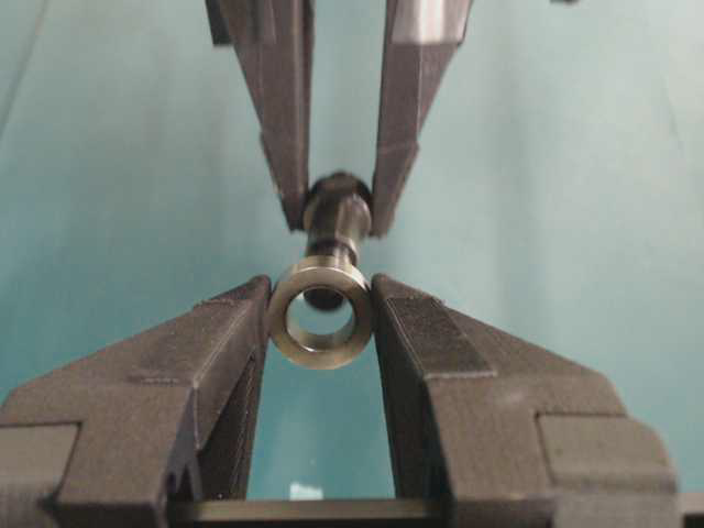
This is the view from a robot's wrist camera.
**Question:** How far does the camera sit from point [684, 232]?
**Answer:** 32.6 centimetres.

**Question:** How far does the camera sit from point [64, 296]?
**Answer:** 28.6 centimetres.

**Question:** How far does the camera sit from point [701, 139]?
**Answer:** 35.6 centimetres.

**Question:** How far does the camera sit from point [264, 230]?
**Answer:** 30.9 centimetres.

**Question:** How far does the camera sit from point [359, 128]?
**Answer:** 34.0 centimetres.

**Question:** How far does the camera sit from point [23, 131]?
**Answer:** 32.4 centimetres.

